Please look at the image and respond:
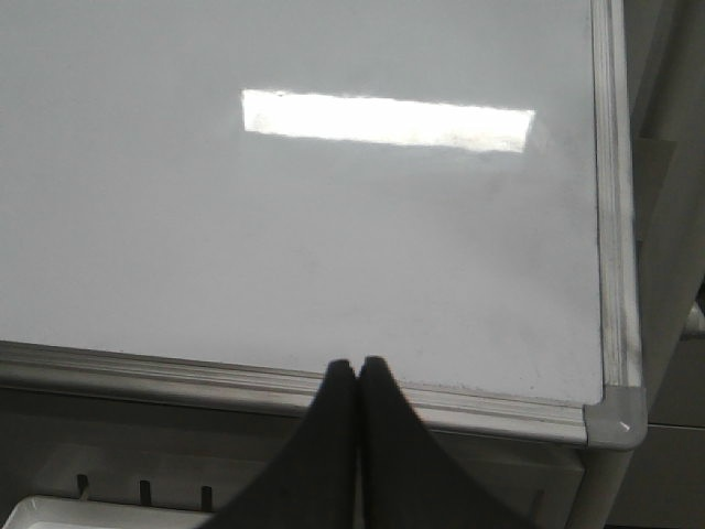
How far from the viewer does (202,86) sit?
0.311 meters

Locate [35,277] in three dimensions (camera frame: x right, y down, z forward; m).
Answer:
(-0.164, 0.012, 0.278)

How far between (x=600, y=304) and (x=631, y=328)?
19 millimetres

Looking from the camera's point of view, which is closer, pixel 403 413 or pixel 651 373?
pixel 403 413

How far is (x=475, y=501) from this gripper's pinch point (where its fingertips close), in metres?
0.054

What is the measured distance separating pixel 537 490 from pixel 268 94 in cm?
27.0

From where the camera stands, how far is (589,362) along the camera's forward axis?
0.280 meters

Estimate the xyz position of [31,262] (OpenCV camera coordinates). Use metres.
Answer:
(-0.167, 0.005, 0.279)

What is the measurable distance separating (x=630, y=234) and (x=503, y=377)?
0.348 ft

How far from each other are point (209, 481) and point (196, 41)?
0.896ft

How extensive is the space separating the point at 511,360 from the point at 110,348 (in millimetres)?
202

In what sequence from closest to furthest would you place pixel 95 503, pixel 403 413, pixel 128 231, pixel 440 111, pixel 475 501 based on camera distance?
1. pixel 475 501
2. pixel 403 413
3. pixel 128 231
4. pixel 440 111
5. pixel 95 503

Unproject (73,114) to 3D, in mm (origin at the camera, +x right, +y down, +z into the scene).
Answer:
(-158, -77, 302)

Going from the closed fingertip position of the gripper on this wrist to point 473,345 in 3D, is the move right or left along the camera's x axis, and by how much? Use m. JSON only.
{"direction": "right", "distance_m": 0.060}

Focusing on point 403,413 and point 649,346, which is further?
point 649,346

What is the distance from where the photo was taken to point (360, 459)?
89mm

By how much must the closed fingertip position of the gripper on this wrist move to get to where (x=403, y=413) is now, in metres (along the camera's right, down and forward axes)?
(0.007, -0.006, -0.029)

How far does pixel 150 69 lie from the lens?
0.312 metres

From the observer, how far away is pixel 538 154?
31.1 cm

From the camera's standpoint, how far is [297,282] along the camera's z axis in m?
0.284

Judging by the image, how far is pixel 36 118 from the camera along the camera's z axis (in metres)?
0.300

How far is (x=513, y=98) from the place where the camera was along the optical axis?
0.320 meters

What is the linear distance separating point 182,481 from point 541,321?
0.247 m

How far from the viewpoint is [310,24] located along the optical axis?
0.326 meters

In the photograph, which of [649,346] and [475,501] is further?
[649,346]

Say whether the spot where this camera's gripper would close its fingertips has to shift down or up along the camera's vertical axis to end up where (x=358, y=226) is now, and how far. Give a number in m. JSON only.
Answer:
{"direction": "up", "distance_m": 0.046}

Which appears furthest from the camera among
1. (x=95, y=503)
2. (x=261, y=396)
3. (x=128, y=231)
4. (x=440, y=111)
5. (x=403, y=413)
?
(x=95, y=503)
